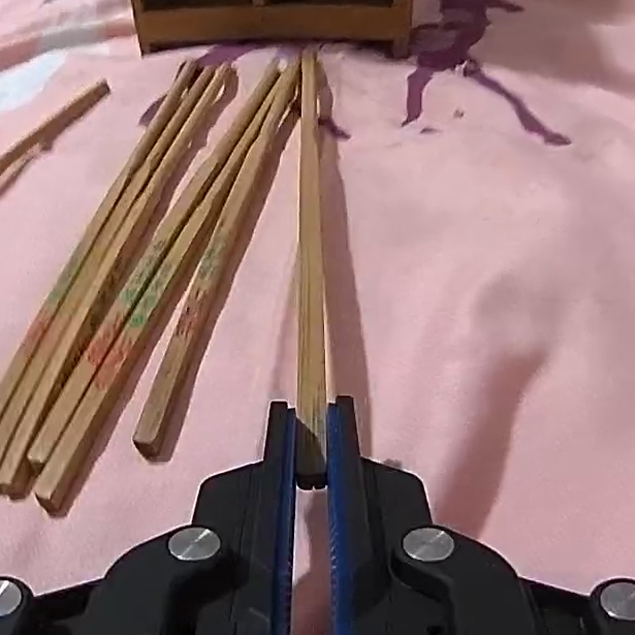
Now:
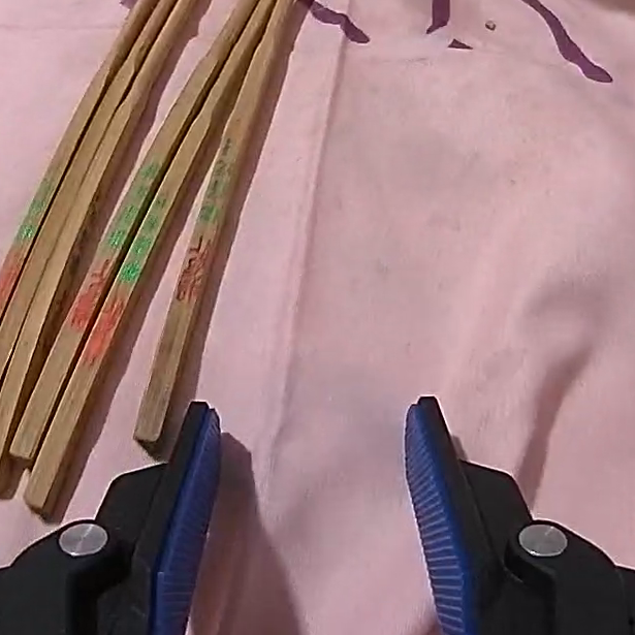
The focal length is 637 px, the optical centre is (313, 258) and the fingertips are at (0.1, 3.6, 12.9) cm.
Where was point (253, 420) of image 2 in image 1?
[237, 426]
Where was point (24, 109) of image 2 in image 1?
[56, 208]
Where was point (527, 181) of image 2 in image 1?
[490, 229]
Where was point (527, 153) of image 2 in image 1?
[490, 207]
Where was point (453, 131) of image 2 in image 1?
[424, 197]
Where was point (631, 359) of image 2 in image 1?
[594, 365]
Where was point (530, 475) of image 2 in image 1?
[492, 465]
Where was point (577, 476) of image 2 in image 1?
[541, 464]
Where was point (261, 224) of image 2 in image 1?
[253, 280]
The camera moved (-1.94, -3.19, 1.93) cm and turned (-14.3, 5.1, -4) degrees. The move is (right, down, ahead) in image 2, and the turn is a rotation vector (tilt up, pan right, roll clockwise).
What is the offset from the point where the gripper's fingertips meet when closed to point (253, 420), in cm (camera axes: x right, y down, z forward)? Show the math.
In image 1: (237, 426)
Lens distortion: small
Corrected for the turn = (237, 426) rotated by (14.3, -5.1, 4) degrees = (176, 257)
Parallax in y = 257 − 420 = -163 px
Pixels from centre = 257 − 258 = -1 px
Depth = (focal length × move down − pixels from centre × move ahead) ÷ parallax = (637 × (-3.19) − (-1) × 1.93) ÷ (-163) = (-2032.03 − (-1.93)) ÷ (-163) = -2030.1 ÷ (-163) = 12.5 cm
Right of the camera = (x − centre x) × depth ÷ focal length = (253 − 313) × 12.5 ÷ 637 = -1.2 cm
Down from the camera = (y − centre y) × depth ÷ focal length = (420 − 258) × 12.5 ÷ 637 = 3.2 cm
From the fingertips = (right, down, depth) − fingertips = (-1.2, 3.2, 12.5) − (0.1, 3.6, 12.9) = (-1.3, -0.4, -0.4) cm
Is that point where the fingertips would close? yes
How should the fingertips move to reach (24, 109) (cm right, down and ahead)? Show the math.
In image 1: (56, 208)
Lens distortion: too large to triangulate
Estimated depth ≈ 18.0 cm
Right of the camera ≈ -9.0 cm
Down from the camera ≈ -4.6 cm
From the fingertips = (right, down, depth) − fingertips = (-9.0, -4.6, 18.0) − (0.1, 3.6, 12.9) = (-9.1, -8.2, 5.1) cm
Is that point where the fingertips would close? no
